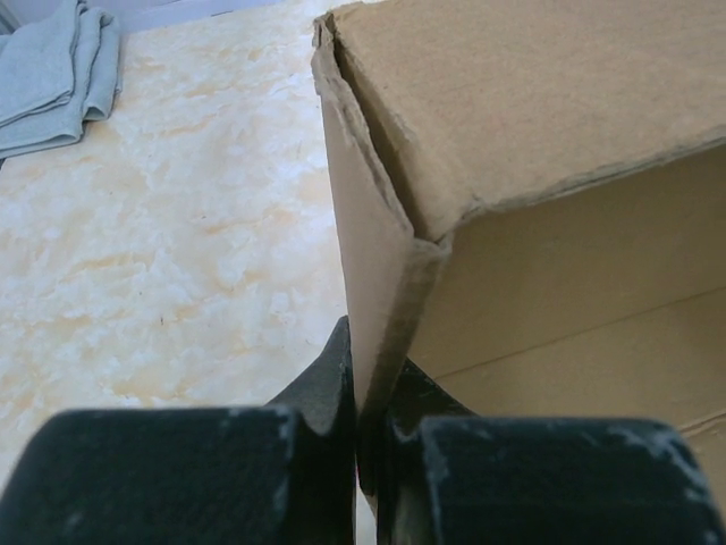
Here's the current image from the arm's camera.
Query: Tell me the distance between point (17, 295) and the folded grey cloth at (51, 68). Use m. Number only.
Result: 0.248
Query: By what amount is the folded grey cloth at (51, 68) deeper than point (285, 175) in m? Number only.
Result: 0.078
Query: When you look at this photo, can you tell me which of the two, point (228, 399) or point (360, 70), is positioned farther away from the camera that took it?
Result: point (228, 399)
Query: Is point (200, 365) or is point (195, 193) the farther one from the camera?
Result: point (195, 193)
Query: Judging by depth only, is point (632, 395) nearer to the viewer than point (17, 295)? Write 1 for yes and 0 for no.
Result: 1
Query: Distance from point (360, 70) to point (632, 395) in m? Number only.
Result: 0.195
